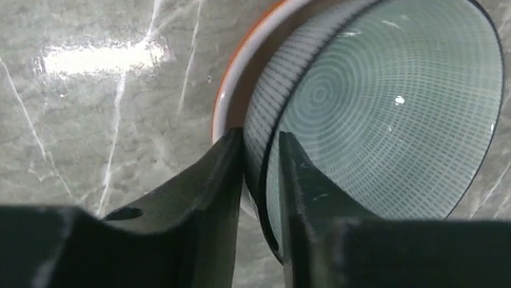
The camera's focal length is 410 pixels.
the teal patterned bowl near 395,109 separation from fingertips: 0.071 m
